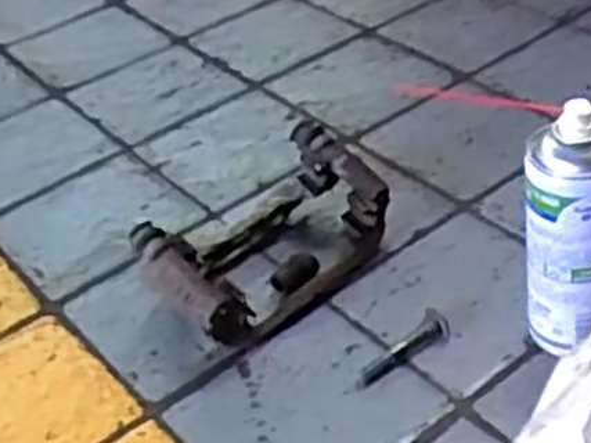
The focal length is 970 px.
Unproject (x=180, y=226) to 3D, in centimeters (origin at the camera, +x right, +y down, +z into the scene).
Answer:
(-9.8, 0.4, 86.8)

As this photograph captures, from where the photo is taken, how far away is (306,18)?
1141 millimetres

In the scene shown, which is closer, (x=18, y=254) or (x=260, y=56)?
(x=18, y=254)

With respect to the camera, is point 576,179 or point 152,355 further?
point 152,355

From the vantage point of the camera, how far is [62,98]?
1.075m

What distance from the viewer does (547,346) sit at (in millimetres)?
671

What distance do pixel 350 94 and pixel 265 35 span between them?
183 mm

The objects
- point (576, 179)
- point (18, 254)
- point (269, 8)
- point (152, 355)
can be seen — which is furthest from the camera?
point (269, 8)

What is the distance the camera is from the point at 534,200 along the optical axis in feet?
1.984

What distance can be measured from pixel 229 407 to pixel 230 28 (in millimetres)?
577

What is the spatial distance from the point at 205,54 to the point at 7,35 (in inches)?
10.34

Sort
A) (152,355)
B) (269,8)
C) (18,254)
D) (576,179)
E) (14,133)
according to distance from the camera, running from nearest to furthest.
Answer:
(576,179) → (152,355) → (18,254) → (14,133) → (269,8)

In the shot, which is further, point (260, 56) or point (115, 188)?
point (260, 56)

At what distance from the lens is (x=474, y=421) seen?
0.641 m

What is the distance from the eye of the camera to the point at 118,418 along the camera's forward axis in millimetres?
702

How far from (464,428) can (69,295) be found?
349 mm

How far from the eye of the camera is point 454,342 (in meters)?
0.698

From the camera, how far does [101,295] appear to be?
80.9 centimetres

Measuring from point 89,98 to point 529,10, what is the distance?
0.492 meters

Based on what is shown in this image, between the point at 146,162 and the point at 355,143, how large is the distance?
201mm

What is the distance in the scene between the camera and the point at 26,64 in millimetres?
1140

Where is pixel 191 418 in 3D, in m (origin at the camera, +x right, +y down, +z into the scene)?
(-0.070, 0.136, 0.690)

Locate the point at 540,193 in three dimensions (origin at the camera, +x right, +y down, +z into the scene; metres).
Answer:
(0.152, -0.018, 0.593)
